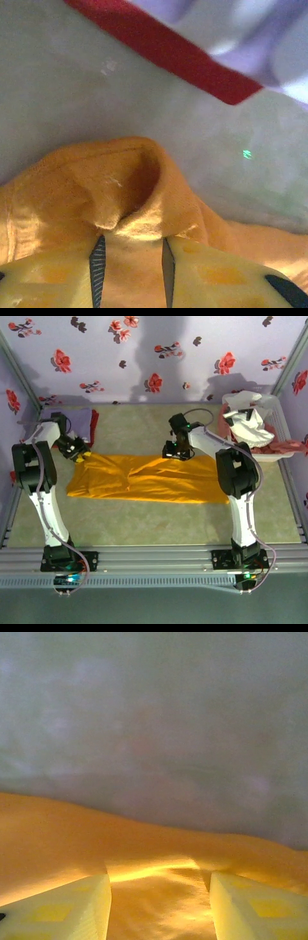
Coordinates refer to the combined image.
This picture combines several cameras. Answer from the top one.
How far ahead along the tool axis is the red shirt at pixel (181, 55) from the TCP (centimeters)?
Approx. 0.6 centimetres.
Should the end effector go left or right so it's aligned with the orange cloth at pixel (85, 186)?
Left.
I need to center on the red shirt at pixel (181, 55). Shift left or right?
Right.
From this vantage point, how far off is the orange cloth at pixel (85, 186) (centimeters)?
Approx. 8.4 centimetres.
